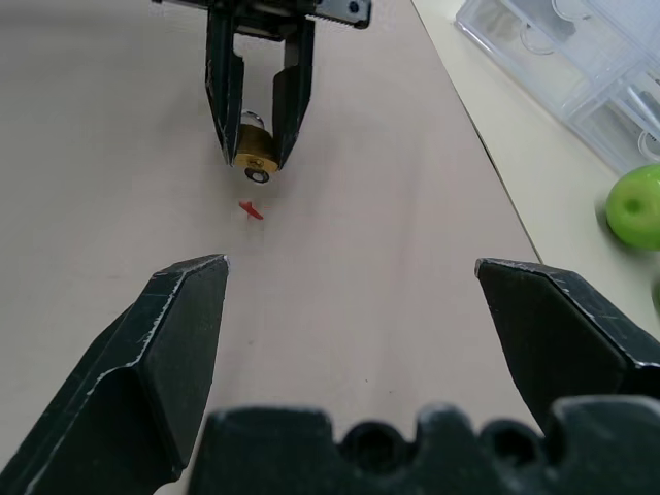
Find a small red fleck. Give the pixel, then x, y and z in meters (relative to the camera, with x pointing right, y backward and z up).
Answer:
(252, 211), at (-0.043, -0.226, 0.018)

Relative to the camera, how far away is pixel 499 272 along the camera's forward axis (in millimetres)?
91

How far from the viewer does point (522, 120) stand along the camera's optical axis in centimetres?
39.2

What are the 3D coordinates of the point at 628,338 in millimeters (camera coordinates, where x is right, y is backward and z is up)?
(45, -61, -14)

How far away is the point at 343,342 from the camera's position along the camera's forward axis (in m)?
0.212

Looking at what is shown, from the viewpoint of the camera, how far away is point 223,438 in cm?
5.0

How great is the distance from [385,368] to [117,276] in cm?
13.9

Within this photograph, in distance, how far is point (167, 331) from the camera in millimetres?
65

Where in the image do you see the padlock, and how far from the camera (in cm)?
[252, 153], 20.1 cm

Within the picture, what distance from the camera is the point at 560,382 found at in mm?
72

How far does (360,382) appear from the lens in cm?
20.4

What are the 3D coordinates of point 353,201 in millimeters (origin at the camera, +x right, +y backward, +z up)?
(15, -259, 27)

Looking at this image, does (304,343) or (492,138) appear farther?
(492,138)

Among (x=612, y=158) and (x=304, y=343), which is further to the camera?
(x=612, y=158)

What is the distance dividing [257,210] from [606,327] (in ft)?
0.620

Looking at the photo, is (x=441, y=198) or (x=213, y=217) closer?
(x=213, y=217)

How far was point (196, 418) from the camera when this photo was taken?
7.5 cm

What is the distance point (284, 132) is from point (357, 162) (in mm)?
80

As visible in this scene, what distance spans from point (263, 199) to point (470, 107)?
22.9 centimetres
